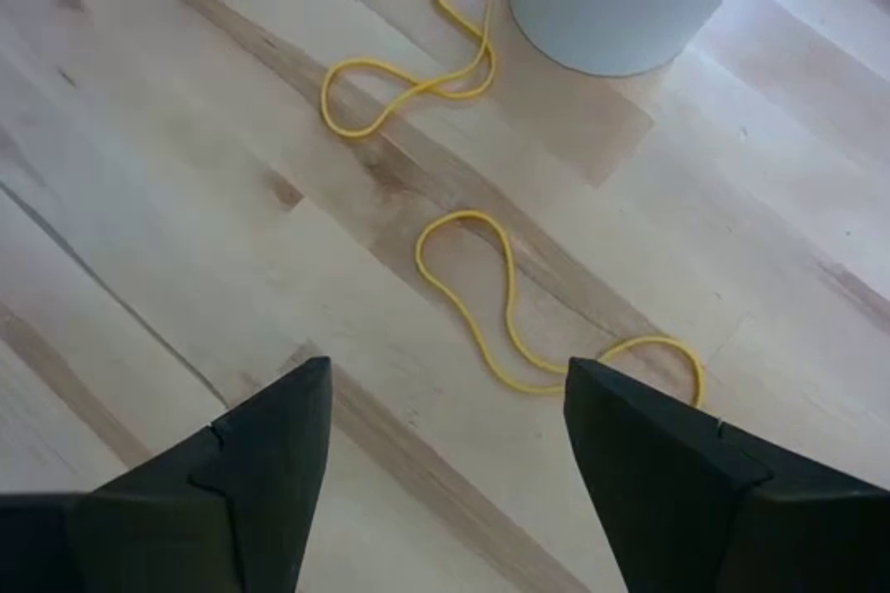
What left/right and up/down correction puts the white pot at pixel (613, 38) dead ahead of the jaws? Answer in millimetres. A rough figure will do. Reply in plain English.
Move 73mm right and 77mm up to align with the white pot.

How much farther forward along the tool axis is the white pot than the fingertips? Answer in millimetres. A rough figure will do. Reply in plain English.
Approximately 144mm.

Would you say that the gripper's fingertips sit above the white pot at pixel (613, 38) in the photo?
No.

